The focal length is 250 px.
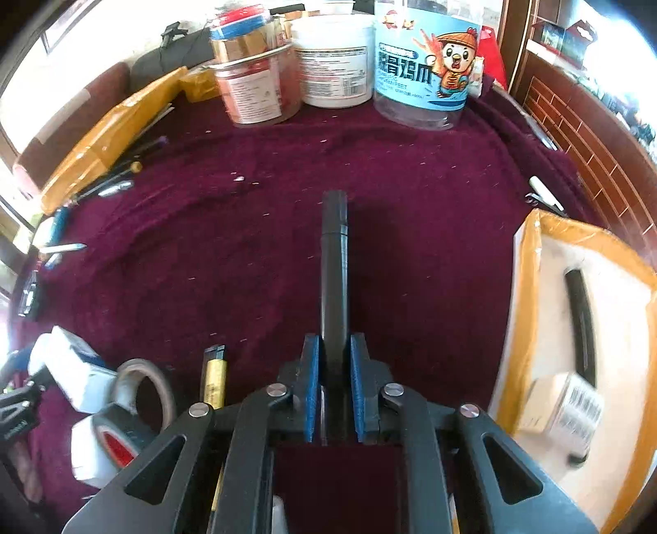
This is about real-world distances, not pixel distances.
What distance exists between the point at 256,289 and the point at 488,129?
26.0cm

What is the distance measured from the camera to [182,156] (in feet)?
0.712

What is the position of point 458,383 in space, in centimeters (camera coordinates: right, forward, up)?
(6.9, 11.6, -5.8)

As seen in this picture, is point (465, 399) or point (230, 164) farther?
point (230, 164)

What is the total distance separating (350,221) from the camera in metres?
0.163

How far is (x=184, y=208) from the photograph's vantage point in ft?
0.595

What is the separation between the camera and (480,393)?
0.111 meters

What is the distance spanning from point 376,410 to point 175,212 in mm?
208

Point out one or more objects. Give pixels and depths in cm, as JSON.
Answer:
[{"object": "black bar", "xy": [334, 279], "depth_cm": 12.9}]

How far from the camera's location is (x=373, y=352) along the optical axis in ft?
0.418

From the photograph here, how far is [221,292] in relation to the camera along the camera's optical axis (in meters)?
0.147

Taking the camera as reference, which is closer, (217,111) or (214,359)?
(214,359)

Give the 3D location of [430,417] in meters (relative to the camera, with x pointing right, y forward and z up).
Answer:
(0.030, 0.063, -0.042)

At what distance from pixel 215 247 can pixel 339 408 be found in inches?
5.13

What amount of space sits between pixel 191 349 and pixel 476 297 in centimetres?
17.7

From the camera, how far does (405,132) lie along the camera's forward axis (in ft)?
0.668

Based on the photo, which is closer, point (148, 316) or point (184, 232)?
point (148, 316)

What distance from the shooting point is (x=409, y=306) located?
13.7cm
